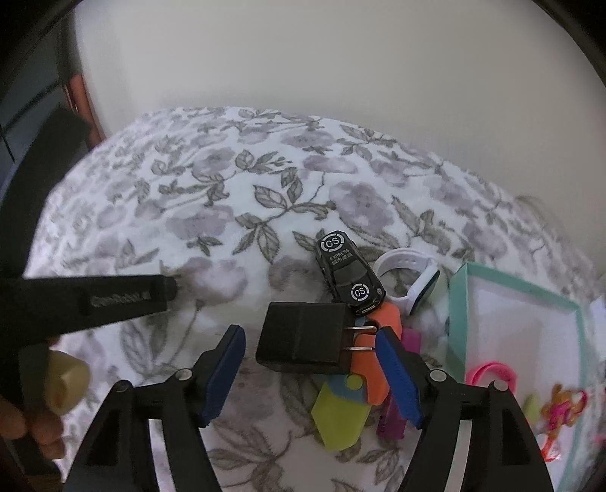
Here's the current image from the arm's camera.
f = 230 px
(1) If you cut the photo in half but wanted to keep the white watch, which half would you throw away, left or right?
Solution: Left.
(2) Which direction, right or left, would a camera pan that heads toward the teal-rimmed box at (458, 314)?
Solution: Right.
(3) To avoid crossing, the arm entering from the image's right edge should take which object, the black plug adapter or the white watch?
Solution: The white watch.
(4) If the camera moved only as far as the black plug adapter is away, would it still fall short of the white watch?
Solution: Yes.
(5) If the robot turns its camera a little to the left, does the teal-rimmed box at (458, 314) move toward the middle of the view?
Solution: No.
